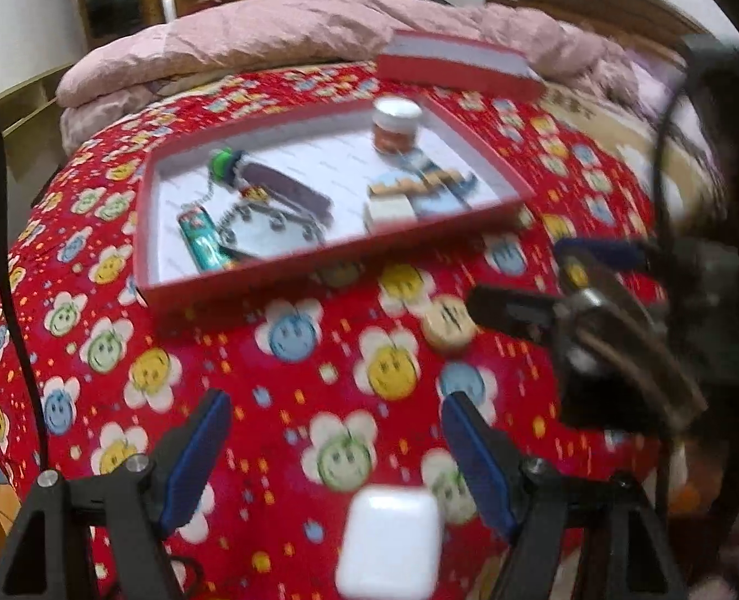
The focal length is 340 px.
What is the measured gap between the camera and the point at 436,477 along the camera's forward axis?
14.7cm

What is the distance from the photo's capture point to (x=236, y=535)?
0.404 feet

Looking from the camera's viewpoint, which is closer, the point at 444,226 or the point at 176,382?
the point at 176,382

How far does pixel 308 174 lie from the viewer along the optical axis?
265mm

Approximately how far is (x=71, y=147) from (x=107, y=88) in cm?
17.7

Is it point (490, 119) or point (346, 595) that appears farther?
point (490, 119)

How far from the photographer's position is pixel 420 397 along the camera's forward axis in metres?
0.17

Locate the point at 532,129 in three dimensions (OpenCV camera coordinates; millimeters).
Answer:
(218, -220, 366)

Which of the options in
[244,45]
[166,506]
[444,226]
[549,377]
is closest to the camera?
[166,506]

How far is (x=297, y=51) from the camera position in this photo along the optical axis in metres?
0.62

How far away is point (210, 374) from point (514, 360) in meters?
0.17

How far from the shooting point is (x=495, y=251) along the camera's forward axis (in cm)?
23.6

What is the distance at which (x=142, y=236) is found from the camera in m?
0.18

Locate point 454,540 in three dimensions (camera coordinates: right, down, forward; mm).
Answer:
(44, 113, 129)

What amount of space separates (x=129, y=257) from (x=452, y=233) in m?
0.24

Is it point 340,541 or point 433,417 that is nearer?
point 340,541

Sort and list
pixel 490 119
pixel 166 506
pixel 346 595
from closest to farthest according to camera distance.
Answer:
pixel 166 506 → pixel 346 595 → pixel 490 119

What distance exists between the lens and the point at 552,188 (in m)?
0.29

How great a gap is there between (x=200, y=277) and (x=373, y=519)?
5.76 inches

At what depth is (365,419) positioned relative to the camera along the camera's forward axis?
16.2 cm

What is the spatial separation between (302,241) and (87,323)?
6.51 inches

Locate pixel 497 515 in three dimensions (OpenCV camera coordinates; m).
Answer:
(0.032, 0.051, 0.066)

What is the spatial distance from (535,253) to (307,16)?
31.55 inches
